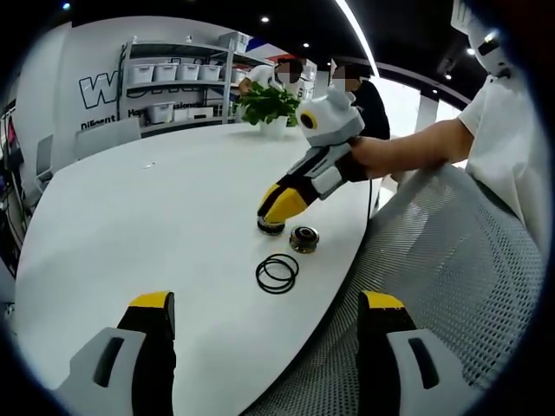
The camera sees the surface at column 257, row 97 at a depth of 78.6 centimeters.
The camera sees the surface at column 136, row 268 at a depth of 18.1 centimeters.
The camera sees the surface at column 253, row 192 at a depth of 37.9 centimeters.
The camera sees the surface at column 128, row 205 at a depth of 28.8 centimeters.
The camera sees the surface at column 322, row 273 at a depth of 22.1 centimeters.
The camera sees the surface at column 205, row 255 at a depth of 22.3 centimeters.
